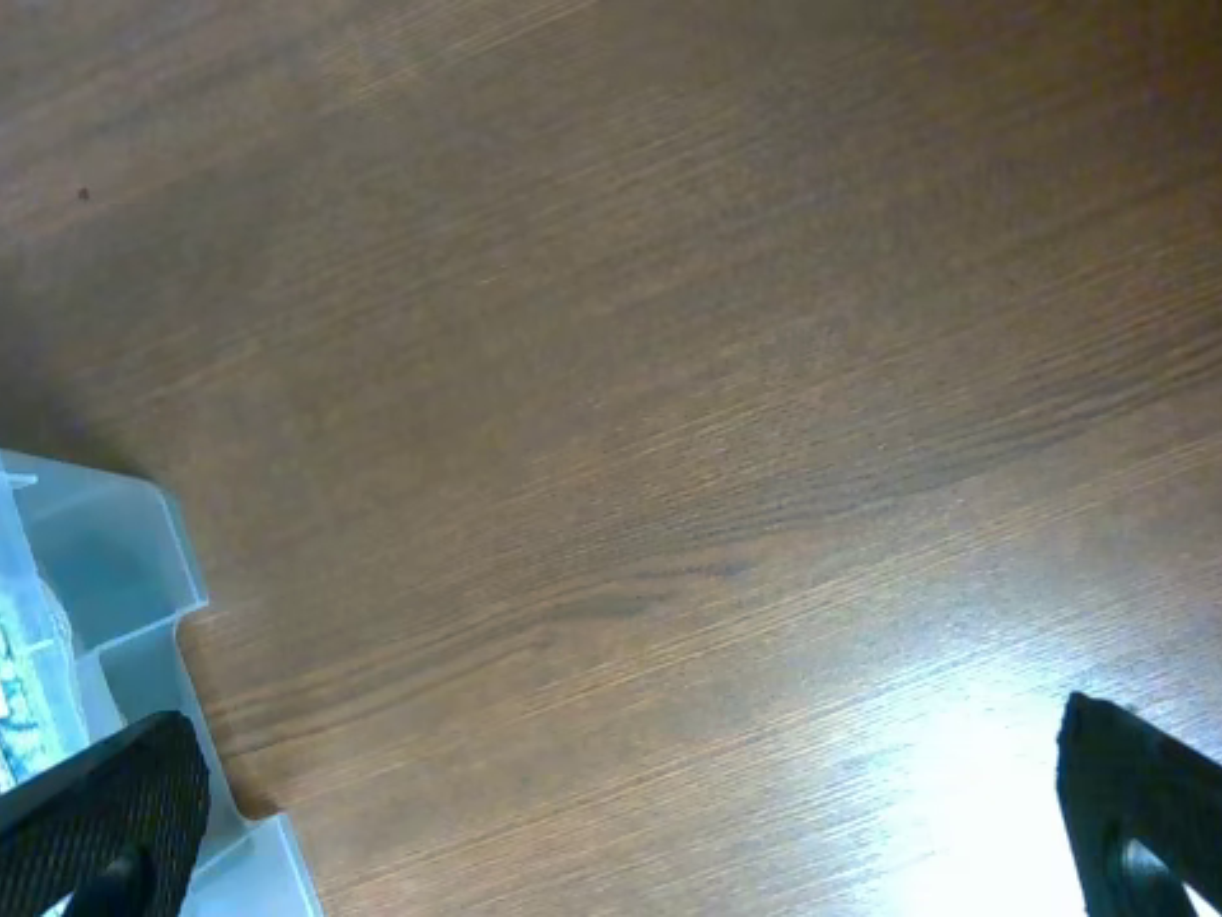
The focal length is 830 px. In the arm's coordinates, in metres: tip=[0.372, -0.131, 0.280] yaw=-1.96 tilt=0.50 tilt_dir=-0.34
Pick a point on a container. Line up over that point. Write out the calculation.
Container: pixel (80, 523)
Spot straight below the gripper: (614, 574)
Offset right in the image ≈ -0.197 m
Offset up in the image ≈ 0.023 m
Image right, in the arm's axes = (cos(yaw), sin(yaw)) = (cos(-1.96), sin(-1.96)) = (-0.379, -0.925)
Image up, in the arm's axes = (-sin(yaw), cos(yaw)) = (0.925, -0.379)
Move = offset right × image right + offset up × image up = -0.197 × (-0.379, -0.925) + 0.023 × (0.925, -0.379) = (0.096, 0.174) m
Goal = tip + move = (0.372, -0.131) + (0.096, 0.174) = (0.468, 0.043) m
Length of the move = √(0.096² + 0.174²) = 0.199 m
Lined up before the move (within 0.02 m)? 0.199 ≥ 0.02, so no
